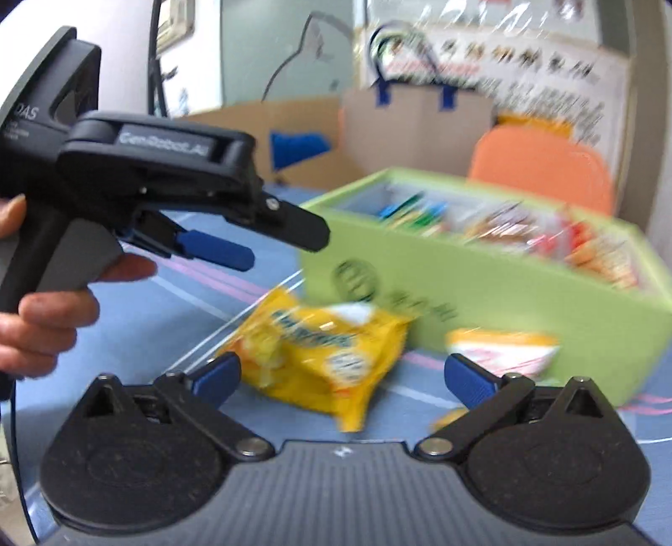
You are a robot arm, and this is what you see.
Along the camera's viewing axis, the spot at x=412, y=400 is 185 mm out.
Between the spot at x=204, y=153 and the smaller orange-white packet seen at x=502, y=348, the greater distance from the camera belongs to the smaller orange-white packet seen at x=502, y=348.
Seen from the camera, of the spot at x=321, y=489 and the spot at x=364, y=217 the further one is the spot at x=364, y=217.
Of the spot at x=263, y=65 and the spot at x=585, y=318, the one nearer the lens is the spot at x=585, y=318.
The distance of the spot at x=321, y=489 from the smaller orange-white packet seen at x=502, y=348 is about 159 mm.
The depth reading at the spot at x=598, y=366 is 148 mm.
